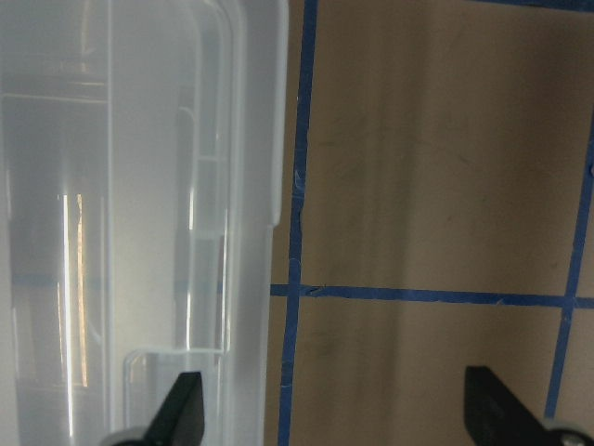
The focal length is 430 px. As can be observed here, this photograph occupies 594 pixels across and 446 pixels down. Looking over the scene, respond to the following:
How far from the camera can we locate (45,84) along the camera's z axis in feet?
0.979

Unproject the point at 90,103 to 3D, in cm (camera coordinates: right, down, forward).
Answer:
(-14.7, -8.4, 30.4)

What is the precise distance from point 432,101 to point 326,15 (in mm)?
105

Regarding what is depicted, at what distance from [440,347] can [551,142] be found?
0.191m

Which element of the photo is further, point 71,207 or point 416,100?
point 416,100

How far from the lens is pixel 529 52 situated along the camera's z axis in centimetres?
33.5

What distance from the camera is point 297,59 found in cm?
32.6

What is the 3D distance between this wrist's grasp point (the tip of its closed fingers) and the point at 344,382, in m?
0.226

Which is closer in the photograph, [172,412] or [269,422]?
[172,412]

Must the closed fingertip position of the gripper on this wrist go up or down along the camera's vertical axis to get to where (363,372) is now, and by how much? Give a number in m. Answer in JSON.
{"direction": "down", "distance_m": 0.070}

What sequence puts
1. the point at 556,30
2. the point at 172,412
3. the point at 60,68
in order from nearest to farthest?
1. the point at 172,412
2. the point at 60,68
3. the point at 556,30

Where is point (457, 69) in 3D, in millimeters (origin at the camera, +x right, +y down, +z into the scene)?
(122, -119, 334)

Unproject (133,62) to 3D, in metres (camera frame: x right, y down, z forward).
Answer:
(-0.114, -0.111, 0.298)

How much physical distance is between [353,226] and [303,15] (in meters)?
0.165

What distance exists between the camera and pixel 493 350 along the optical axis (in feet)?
1.224

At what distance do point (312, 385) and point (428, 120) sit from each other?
0.239m

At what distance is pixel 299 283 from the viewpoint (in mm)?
354

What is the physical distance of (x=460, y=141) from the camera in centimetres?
34.3

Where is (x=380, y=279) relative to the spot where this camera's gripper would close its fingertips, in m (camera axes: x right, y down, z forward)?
(0.055, -0.011, 0.197)

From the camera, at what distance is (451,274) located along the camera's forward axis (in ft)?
1.181

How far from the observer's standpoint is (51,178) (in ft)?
1.017

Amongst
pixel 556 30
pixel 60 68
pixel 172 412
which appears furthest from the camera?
pixel 556 30

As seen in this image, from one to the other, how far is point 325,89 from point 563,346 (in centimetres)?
30.1

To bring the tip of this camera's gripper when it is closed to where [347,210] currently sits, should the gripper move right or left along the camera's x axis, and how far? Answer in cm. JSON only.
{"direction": "right", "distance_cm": 2.7}

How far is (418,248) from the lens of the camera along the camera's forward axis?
0.355 m

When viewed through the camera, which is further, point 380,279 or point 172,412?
point 380,279
